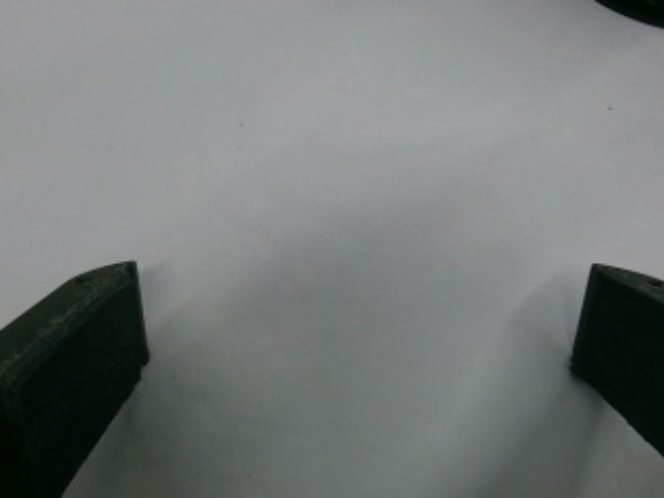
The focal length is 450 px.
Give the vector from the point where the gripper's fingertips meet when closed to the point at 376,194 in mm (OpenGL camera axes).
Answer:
(5, 22, -5)

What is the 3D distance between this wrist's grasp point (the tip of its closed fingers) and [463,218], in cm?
3.1

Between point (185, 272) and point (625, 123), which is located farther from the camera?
point (625, 123)

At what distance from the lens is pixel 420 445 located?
94 millimetres

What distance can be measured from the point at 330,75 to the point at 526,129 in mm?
59

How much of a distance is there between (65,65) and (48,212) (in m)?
0.053

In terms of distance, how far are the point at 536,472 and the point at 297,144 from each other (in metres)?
0.096

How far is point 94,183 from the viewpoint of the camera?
118 mm

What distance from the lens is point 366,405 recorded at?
0.097 meters

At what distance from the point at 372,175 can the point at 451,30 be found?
6.3 centimetres

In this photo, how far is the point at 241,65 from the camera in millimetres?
137

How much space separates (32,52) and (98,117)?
37mm

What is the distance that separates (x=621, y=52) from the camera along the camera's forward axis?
14.4 centimetres

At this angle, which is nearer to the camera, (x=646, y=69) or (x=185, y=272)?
(x=185, y=272)

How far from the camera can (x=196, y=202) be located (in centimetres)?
11.6

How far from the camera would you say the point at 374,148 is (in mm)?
125

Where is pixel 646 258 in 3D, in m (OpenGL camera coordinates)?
(0.078, -0.002, -0.113)

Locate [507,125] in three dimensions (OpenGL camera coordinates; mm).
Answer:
(50, 35, -130)

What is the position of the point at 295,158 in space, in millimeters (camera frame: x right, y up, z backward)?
(-10, 25, -123)

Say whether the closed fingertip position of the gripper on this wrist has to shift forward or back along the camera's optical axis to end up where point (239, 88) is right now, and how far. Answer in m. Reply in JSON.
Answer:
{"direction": "forward", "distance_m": 0.020}

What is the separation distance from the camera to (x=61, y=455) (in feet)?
0.196

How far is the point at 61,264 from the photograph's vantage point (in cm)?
10.8

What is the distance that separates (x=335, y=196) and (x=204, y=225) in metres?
0.034

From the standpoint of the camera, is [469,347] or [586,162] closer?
[469,347]

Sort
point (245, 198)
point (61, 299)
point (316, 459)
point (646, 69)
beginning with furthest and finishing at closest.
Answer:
point (646, 69), point (245, 198), point (316, 459), point (61, 299)

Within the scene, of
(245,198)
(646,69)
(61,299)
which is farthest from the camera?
(646,69)

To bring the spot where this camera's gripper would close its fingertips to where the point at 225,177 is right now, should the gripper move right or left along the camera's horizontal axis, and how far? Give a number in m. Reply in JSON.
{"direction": "left", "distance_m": 0.035}
